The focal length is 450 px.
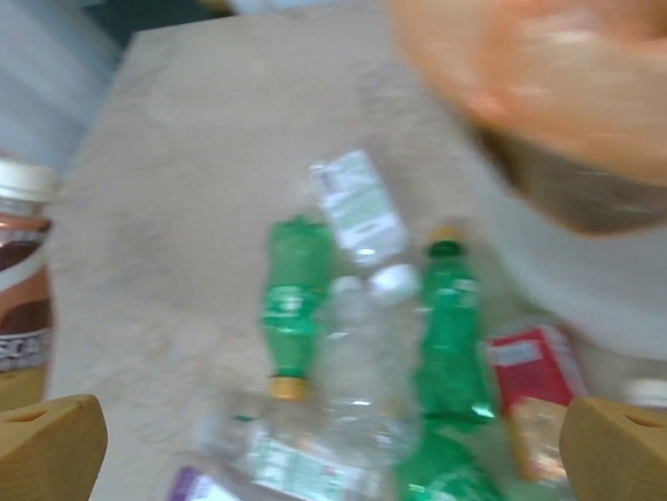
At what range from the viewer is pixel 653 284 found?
0.177 metres

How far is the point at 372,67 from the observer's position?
525 mm

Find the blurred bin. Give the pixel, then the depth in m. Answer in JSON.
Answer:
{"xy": [561, 75], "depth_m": 0.096}

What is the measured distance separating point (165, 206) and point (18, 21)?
15.26 inches

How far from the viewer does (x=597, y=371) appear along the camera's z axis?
0.321 meters

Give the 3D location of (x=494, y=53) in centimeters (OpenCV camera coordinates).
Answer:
(3.8, -4.6, 10.6)

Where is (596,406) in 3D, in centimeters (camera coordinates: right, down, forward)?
(4.9, 2.9, 8.4)

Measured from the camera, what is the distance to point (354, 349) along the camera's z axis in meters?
0.322

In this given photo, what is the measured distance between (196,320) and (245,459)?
167 mm

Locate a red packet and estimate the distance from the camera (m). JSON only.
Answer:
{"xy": [534, 368], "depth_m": 0.284}

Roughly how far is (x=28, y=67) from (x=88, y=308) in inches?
15.92

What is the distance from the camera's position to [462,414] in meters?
0.288

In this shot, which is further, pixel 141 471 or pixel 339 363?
pixel 141 471

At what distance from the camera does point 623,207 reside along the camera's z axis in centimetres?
11.6

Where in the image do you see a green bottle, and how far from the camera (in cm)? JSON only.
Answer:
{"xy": [297, 287], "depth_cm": 37.6}

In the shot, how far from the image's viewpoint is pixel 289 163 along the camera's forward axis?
514mm

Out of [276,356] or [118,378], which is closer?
[276,356]

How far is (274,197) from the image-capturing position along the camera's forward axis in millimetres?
502

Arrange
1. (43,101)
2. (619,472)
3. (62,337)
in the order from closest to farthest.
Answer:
(619,472) → (62,337) → (43,101)

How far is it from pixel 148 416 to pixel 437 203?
35.6 centimetres
